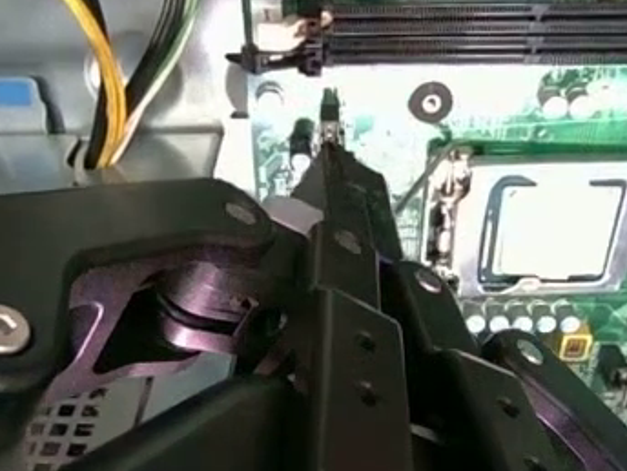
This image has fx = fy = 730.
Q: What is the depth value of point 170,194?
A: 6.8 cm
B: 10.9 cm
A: B
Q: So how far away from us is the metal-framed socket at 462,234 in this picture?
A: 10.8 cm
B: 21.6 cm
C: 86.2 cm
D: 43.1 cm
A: B
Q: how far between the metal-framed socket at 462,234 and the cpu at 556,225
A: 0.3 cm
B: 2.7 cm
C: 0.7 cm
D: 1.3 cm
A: B
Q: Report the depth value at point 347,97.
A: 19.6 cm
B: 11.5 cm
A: A
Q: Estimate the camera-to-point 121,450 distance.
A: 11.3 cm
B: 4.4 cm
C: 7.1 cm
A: C
